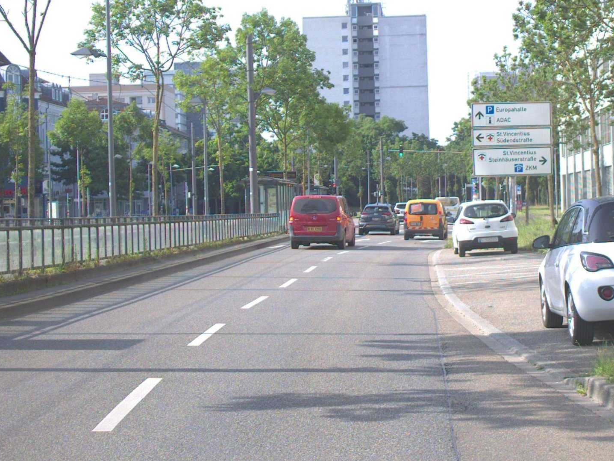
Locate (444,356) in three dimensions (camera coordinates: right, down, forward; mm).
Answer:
(1348, 1220, 14334)

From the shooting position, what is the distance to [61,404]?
1110cm

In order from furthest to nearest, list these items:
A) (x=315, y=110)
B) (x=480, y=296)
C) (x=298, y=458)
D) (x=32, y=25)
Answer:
1. (x=315, y=110)
2. (x=32, y=25)
3. (x=480, y=296)
4. (x=298, y=458)

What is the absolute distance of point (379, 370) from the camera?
521 inches

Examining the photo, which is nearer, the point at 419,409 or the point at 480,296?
the point at 419,409

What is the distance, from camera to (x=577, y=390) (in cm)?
1157

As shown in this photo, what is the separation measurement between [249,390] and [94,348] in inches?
148

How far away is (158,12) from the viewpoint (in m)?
37.8

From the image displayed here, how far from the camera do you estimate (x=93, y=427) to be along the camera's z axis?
9955 mm

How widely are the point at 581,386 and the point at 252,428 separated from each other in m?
3.02

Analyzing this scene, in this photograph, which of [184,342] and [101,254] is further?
[101,254]

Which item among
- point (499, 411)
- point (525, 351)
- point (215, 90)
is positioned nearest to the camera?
point (499, 411)

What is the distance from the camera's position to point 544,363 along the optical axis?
44.1ft

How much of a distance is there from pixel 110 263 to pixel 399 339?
526 inches

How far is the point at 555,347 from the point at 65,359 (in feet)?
16.0

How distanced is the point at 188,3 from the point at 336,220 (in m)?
13.9

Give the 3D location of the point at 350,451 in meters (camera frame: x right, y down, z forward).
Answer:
(0.26, 1.35, 8.99)

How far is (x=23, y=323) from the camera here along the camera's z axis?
60.1ft

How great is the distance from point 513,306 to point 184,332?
203 inches

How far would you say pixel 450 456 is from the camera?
8814 millimetres

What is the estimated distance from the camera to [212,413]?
10586mm

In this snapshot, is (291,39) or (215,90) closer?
(215,90)

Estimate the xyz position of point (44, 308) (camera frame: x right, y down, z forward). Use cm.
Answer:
(-371, 110, 2075)
